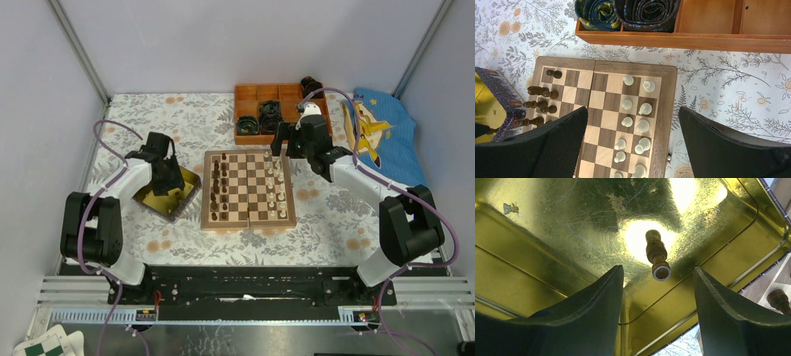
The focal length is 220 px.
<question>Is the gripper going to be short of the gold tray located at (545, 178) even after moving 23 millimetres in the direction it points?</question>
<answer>Yes</answer>
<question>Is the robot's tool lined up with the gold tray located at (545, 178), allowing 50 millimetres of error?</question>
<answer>No</answer>
